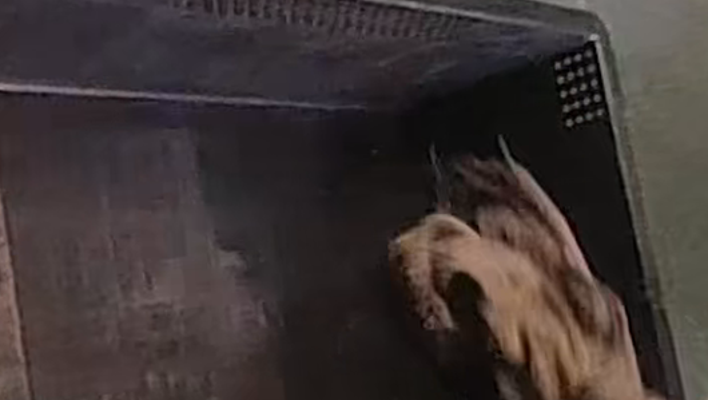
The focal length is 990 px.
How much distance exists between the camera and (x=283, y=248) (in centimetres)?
47.7

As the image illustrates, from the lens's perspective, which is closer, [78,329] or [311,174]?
[78,329]

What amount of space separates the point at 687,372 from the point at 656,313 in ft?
0.344

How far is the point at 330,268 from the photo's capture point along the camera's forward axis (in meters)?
0.504

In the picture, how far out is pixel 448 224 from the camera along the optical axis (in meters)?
0.507

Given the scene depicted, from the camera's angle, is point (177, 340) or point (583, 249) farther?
point (583, 249)

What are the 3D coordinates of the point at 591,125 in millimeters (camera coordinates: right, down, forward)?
(116, -36, 490)

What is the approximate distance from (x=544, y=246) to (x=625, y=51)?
15.1 centimetres

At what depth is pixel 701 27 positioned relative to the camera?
575 mm

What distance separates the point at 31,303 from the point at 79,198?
4.7 cm

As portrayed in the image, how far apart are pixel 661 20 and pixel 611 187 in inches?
5.73

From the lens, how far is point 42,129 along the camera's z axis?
1.295 ft

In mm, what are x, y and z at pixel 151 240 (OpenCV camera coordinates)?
(-87, 17, 419)

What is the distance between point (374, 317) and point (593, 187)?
0.426 feet

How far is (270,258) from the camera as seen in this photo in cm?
46.8

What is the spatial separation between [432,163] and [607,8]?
143 millimetres

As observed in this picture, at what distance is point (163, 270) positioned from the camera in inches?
16.46

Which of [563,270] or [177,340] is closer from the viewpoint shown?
[177,340]

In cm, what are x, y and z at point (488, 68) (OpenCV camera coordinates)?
(7.0, -6.8, 52.2)

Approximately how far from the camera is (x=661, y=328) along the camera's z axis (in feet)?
1.545

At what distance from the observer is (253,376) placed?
435 millimetres
